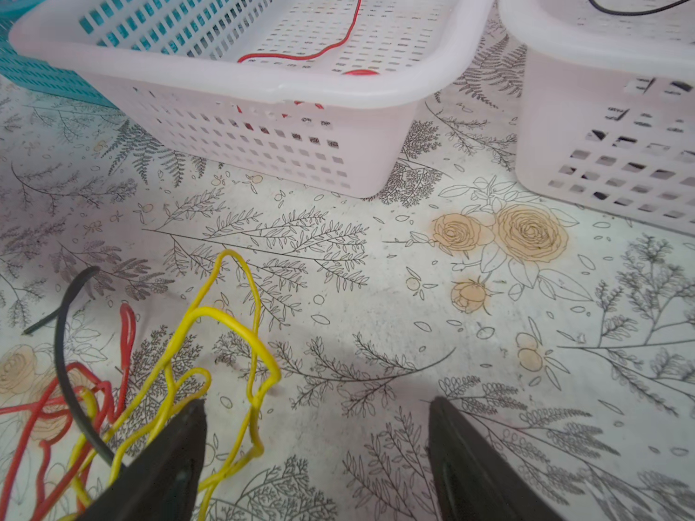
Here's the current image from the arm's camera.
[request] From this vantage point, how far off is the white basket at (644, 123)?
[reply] 4.8 inches
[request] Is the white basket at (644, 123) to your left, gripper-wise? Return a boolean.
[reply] False
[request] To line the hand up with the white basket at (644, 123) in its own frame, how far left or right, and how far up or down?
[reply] 5.0 inches to the right, then 2.8 inches up
